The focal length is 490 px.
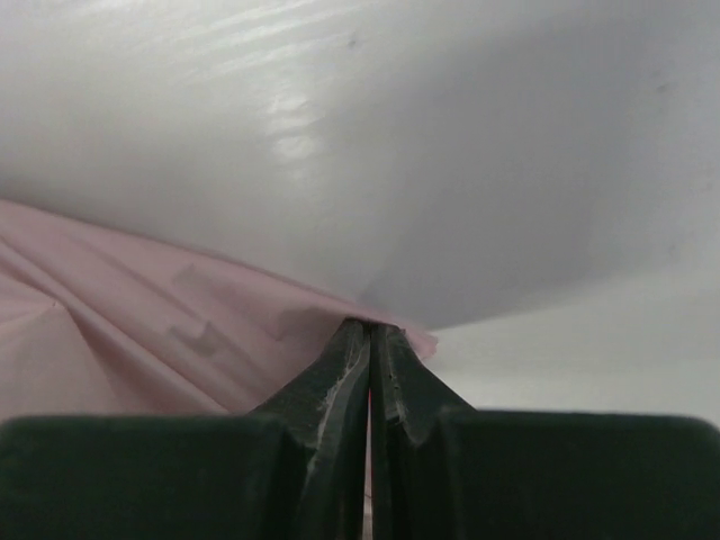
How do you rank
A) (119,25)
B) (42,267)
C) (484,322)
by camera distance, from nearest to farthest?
(119,25)
(42,267)
(484,322)

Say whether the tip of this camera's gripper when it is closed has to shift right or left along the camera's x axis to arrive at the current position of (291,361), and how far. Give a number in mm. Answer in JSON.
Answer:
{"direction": "left", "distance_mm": 23}

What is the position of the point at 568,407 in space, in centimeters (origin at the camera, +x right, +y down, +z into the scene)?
(7.7, 5.1, 17.5)

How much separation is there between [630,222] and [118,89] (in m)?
0.13

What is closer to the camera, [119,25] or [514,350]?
[119,25]

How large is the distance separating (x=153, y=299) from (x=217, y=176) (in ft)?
0.12

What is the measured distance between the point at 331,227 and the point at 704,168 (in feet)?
0.30

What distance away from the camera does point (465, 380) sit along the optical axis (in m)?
0.17

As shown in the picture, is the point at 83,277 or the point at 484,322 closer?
the point at 83,277

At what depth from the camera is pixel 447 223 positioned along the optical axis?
0.13 m

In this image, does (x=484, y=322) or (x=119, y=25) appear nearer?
(x=119, y=25)

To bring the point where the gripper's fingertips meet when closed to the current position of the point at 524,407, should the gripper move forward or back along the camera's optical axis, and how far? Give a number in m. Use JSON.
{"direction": "forward", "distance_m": 0.027}

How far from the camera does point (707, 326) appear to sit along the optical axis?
14.6 centimetres

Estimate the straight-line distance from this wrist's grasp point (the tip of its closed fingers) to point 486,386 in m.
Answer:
0.05

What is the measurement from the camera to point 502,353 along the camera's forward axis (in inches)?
6.23

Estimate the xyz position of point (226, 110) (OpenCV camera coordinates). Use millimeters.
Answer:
(-30, -36, 111)

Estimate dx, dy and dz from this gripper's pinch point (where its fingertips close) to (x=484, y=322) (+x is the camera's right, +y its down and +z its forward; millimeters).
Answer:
(35, -1, 0)

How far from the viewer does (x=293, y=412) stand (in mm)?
76

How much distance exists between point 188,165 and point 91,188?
0.091ft

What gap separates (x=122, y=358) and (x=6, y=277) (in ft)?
0.11

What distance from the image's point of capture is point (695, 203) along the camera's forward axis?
119mm

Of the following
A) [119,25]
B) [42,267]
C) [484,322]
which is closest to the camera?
[119,25]

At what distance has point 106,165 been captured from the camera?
12.2cm

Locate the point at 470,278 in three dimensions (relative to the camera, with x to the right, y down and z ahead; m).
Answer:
(0.032, 0.002, 0.138)

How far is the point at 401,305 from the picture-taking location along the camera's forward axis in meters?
0.15

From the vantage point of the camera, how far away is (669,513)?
0.03m

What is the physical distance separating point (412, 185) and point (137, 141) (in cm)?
6.7
